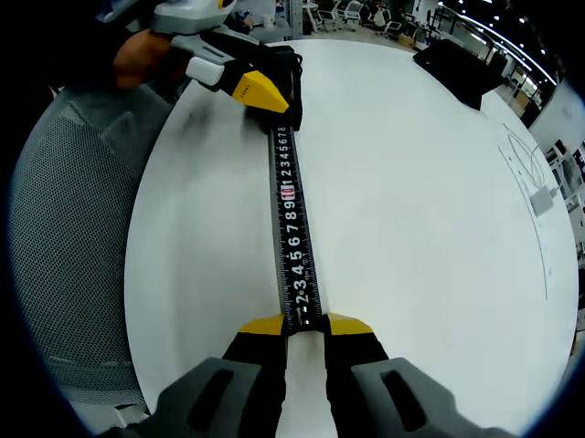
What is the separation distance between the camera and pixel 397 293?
0.127m

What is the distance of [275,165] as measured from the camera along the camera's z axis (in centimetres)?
15.4

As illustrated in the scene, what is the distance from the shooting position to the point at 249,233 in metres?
0.149

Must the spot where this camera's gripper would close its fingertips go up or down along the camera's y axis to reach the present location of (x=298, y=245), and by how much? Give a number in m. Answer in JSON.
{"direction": "up", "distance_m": 0.048}

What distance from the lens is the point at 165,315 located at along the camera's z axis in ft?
0.406

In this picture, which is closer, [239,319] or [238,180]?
[239,319]

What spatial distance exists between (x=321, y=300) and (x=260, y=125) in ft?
0.619

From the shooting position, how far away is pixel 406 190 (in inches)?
6.28

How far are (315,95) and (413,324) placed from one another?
279 mm

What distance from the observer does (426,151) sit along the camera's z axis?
0.585 ft

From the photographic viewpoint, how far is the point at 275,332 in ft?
0.267

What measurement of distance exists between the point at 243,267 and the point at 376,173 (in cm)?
14.1

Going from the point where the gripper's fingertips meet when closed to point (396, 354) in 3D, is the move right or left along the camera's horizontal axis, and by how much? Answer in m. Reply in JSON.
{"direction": "right", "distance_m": 0.068}

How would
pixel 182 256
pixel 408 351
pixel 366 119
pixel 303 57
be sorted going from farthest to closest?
pixel 303 57
pixel 366 119
pixel 182 256
pixel 408 351

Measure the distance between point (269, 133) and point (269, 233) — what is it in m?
0.106

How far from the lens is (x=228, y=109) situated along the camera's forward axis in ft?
0.709

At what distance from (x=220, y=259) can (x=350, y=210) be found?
11.1cm

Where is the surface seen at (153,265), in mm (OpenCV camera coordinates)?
(-138, 39, 140)

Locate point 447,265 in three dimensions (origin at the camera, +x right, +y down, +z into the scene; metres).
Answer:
(0.129, 0.036, 0.132)

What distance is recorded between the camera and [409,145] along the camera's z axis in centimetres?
18.1

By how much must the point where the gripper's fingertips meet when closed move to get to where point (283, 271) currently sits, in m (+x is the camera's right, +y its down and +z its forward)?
(-0.015, -0.031, -0.001)

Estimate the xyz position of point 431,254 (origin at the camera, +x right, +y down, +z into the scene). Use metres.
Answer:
(0.112, 0.026, 0.137)

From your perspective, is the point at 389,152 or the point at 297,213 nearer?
the point at 297,213

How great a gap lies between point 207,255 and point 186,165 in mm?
110

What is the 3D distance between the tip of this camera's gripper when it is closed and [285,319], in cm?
2.9

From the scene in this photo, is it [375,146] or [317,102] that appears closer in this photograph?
[375,146]

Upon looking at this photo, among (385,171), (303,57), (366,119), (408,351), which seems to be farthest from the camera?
(303,57)
